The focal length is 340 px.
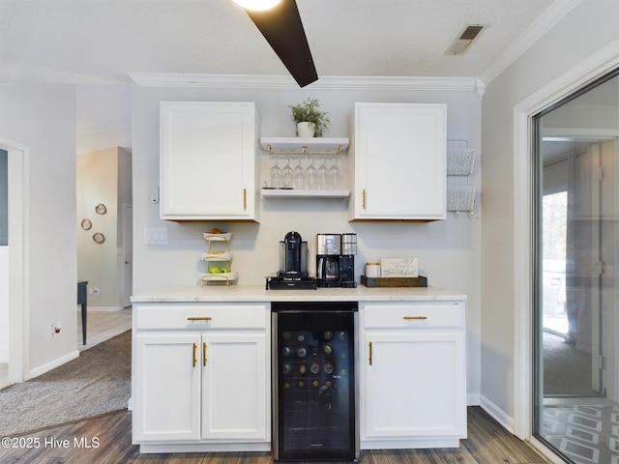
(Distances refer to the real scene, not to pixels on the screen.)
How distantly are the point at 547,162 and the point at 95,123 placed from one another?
545 centimetres

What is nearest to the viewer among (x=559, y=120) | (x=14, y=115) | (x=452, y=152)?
(x=559, y=120)

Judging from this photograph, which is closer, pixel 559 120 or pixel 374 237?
pixel 559 120

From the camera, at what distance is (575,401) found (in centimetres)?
178

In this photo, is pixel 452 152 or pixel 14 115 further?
pixel 14 115

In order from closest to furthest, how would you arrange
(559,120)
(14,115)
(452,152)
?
1. (559,120)
2. (452,152)
3. (14,115)

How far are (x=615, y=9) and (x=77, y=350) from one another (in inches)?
198

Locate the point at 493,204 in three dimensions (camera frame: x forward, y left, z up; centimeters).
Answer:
(243, -133, 20)

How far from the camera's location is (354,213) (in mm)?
2287

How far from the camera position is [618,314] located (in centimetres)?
153

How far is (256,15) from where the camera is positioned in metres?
1.06

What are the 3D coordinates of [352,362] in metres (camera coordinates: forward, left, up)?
(1.94, -0.25, -0.75)

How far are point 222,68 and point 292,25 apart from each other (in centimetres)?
151

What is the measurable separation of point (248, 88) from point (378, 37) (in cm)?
104

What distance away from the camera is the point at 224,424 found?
1925mm

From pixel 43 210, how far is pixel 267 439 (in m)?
3.04

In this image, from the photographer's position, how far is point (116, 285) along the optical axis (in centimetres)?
614

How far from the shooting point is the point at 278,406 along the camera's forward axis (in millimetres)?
1918

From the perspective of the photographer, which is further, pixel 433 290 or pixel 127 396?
pixel 127 396

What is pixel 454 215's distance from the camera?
2615mm

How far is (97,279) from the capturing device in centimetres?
617

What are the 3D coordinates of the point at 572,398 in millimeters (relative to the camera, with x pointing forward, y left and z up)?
(1811, -1412, -897)

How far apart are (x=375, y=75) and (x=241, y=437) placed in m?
2.58
